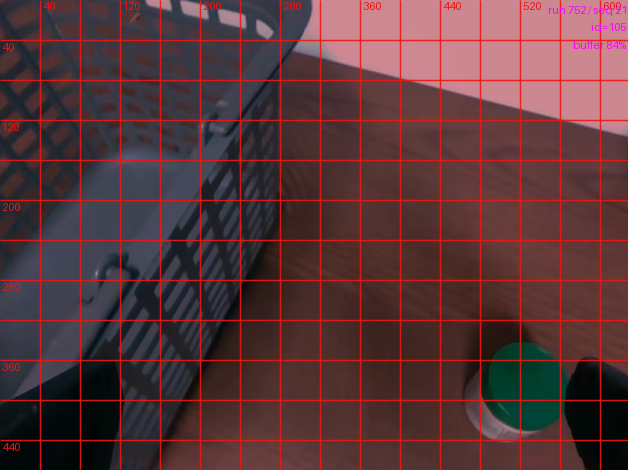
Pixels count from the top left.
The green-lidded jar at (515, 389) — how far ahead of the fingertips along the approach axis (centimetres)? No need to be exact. About 20 centimetres, forward only.
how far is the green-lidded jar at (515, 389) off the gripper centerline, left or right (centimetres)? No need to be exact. My estimate is 14 centimetres to the right.
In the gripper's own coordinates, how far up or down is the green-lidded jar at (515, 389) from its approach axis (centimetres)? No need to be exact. Estimate: 22 centimetres down.
